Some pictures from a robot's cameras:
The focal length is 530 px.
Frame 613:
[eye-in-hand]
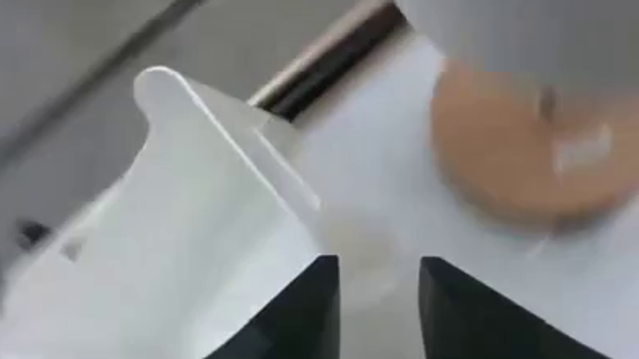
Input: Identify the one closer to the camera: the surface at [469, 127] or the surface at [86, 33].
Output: The surface at [469, 127]
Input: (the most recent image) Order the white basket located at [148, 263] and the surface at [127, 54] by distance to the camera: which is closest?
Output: The white basket located at [148, 263]
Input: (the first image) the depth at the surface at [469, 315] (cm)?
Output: 7.6 centimetres
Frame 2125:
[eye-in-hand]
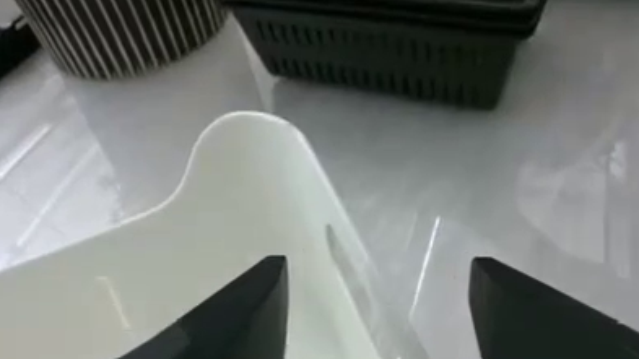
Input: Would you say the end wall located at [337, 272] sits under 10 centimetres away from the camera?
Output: No
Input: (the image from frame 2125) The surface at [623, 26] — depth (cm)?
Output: 28.9 centimetres
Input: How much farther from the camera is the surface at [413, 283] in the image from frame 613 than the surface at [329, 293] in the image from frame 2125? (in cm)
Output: 13.9 centimetres
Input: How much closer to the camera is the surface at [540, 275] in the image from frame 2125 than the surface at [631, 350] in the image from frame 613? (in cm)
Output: 9.4 centimetres
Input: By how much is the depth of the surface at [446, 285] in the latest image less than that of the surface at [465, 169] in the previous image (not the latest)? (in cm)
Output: 11.8 centimetres
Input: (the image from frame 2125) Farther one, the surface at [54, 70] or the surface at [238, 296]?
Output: The surface at [54, 70]
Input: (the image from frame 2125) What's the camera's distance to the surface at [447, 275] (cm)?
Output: 19.8 centimetres
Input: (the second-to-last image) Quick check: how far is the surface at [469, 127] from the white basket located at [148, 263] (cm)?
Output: 22.0 centimetres
